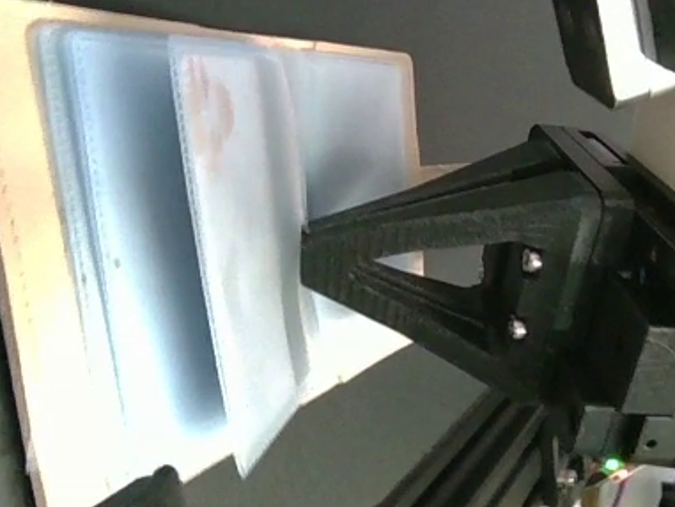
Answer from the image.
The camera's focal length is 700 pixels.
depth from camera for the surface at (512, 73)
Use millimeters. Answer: 352 millimeters
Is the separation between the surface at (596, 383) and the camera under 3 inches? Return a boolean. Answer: false
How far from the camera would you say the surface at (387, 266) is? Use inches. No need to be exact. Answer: 8 inches
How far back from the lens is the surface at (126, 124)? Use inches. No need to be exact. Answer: 6 inches
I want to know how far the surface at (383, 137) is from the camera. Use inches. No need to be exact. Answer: 9 inches
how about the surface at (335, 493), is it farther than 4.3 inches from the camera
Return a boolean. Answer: true
